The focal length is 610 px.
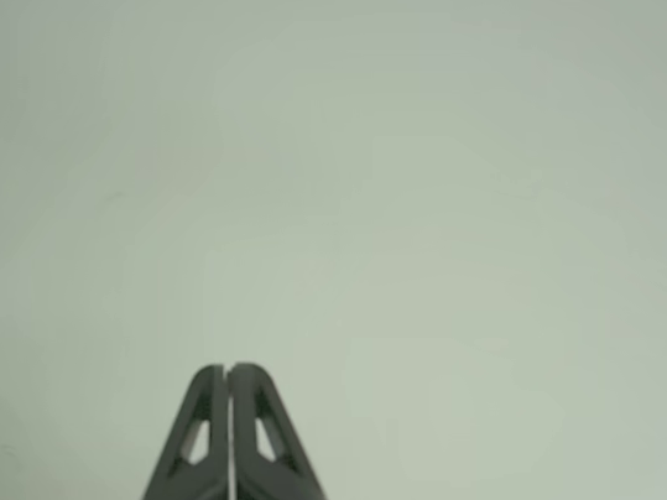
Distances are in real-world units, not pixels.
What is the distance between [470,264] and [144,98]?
1.270ft

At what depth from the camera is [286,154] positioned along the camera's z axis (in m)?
0.630

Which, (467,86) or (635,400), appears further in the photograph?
(635,400)

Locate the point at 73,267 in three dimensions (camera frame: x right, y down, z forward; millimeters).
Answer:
(-285, 17, 636)

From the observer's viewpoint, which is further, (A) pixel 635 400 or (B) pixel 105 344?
(A) pixel 635 400

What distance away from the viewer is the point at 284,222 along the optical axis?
0.655m

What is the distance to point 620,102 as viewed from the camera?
661 millimetres

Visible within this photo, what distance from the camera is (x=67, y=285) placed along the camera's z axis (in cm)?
64.1

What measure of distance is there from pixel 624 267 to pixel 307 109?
392 millimetres

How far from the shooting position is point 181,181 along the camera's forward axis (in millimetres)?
622

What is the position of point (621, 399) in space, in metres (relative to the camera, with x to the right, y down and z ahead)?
(0.352, 0.186, 0.798)

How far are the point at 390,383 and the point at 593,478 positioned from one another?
12.83 inches

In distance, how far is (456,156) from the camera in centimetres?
65.8

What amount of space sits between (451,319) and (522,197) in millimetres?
152

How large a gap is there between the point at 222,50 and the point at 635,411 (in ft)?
2.154

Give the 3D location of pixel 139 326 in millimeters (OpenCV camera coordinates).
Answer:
(-222, 86, 672)

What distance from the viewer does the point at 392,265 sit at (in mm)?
692

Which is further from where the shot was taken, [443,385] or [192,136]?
[443,385]

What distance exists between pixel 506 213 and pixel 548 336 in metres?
0.167

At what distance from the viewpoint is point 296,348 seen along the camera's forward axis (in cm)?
71.2

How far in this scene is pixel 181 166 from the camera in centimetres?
61.7
